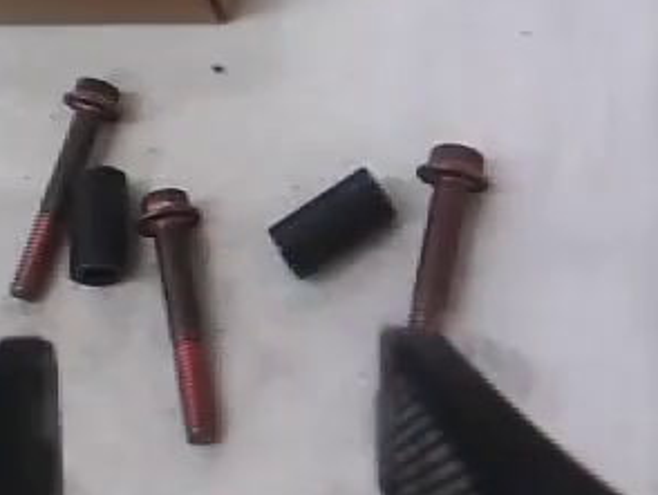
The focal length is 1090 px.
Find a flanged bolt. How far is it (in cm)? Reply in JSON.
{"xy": [168, 213], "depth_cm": 32.9}
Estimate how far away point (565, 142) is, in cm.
31.3
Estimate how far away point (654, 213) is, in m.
0.296
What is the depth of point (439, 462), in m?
0.095
